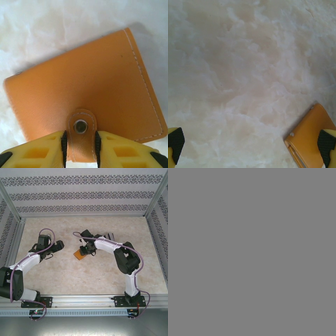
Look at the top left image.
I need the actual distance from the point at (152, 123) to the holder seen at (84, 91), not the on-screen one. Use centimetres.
That's roughly 4.7 centimetres.
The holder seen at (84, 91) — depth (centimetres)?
Somewhere near 8.9 centimetres.
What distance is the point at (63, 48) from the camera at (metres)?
I'd estimate 0.110 metres.
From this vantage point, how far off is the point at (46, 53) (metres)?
It's about 0.114 metres away.
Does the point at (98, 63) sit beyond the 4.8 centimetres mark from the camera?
Yes.
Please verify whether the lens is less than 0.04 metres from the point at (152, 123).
No.
